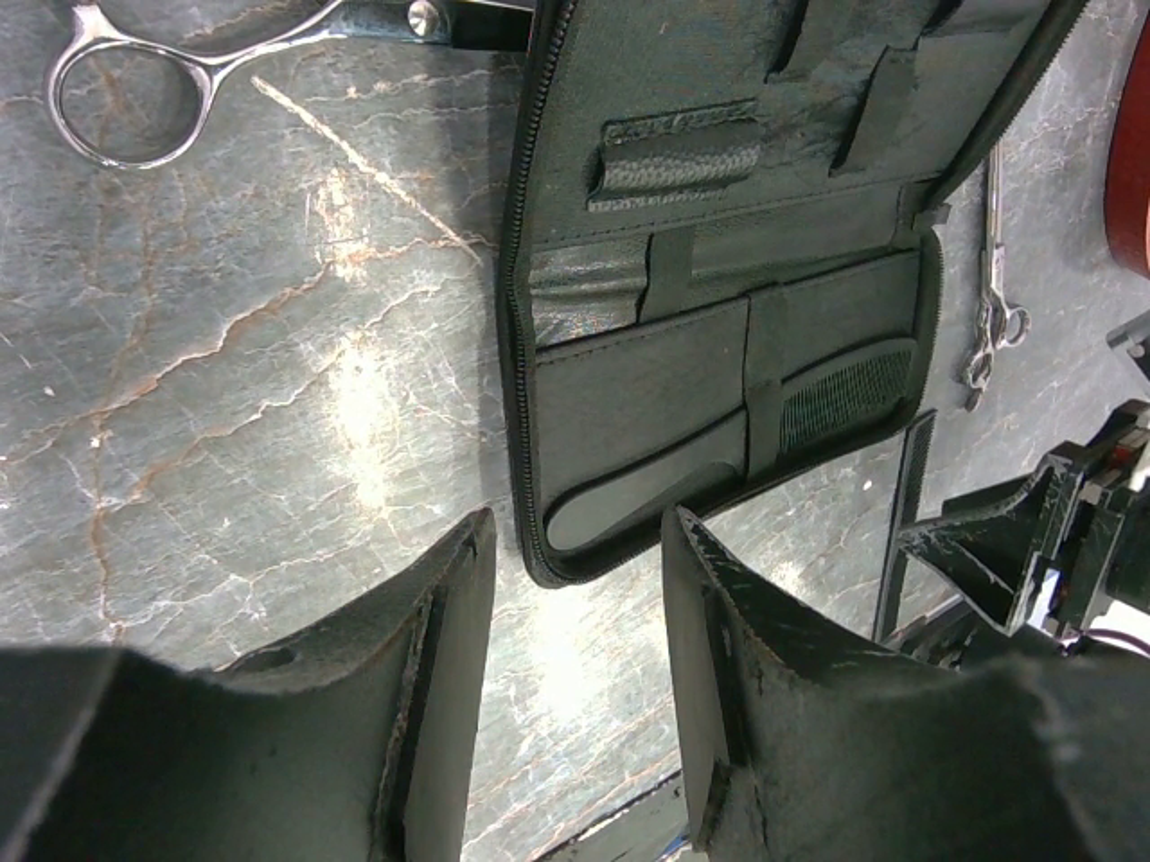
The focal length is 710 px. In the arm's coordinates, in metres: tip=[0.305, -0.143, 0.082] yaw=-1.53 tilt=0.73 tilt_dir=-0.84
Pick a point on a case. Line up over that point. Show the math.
Case: pixel (737, 169)
Going straight down, the gripper lands at: (432, 407)
Error right in the image ≈ 0.090 m
Error up in the image ≈ 0.062 m
Image right, in the arm's axes = (cos(yaw), sin(yaw)) = (cos(-1.53), sin(-1.53)) = (0.041, -0.999)
Image up, in the arm's axes = (-sin(yaw), cos(yaw)) = (0.999, 0.041)
Move = error right × image right + error up × image up = 0.090 × (0.041, -0.999) + 0.062 × (0.999, 0.041) = (0.066, -0.087) m
New position = tip + move = (0.305, -0.143) + (0.066, -0.087) = (0.371, -0.230) m
Length of the move = √(0.066² + (-0.087)²) = 0.109 m
Lined up before the move (within 0.02 m)? 0.109 ≥ 0.02, so no
